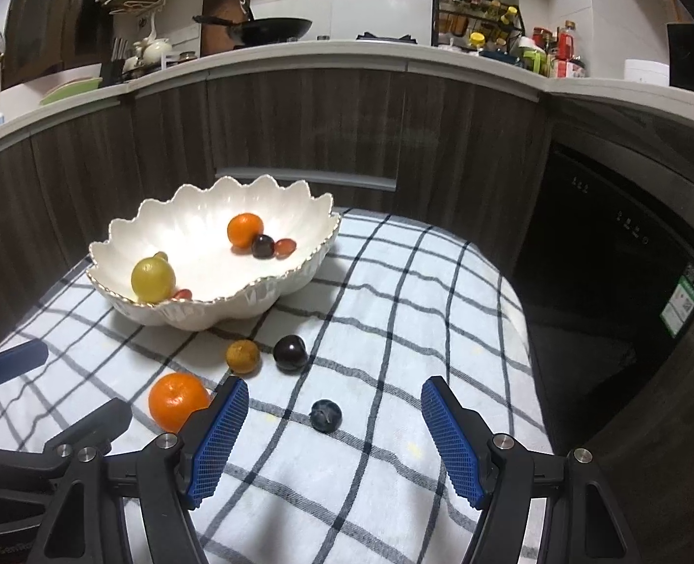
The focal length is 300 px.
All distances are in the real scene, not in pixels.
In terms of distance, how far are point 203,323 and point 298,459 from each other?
0.12 meters

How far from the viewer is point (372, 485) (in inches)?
5.96

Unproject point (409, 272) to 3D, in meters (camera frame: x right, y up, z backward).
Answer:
(0.071, 0.011, -0.341)

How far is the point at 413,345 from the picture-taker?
249 mm

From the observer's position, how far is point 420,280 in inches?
12.94

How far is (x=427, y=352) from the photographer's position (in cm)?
24.0

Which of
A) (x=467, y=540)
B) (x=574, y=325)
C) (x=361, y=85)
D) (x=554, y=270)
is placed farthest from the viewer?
(x=361, y=85)

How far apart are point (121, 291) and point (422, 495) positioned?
0.32 metres

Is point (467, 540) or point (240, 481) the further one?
point (240, 481)

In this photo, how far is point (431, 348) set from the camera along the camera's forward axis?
0.802 ft

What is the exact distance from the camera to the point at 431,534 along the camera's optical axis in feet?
0.39

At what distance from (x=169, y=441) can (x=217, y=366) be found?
0.550ft

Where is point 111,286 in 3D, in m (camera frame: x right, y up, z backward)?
(-0.235, -0.001, -0.237)

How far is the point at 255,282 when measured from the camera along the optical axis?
0.668 ft

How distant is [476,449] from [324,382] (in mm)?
159

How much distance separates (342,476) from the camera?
0.16 meters

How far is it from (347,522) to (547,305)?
0.67m

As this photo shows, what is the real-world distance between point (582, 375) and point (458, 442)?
20.62 inches

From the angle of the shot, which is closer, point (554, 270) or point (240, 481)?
point (240, 481)

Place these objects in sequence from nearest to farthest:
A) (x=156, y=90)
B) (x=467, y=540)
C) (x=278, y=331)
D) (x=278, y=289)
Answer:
(x=467, y=540) < (x=278, y=289) < (x=278, y=331) < (x=156, y=90)

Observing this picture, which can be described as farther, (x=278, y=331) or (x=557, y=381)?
(x=557, y=381)

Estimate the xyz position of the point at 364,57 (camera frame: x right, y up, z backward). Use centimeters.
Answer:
(5.1, 57.5, -61.8)

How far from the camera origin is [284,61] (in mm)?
654
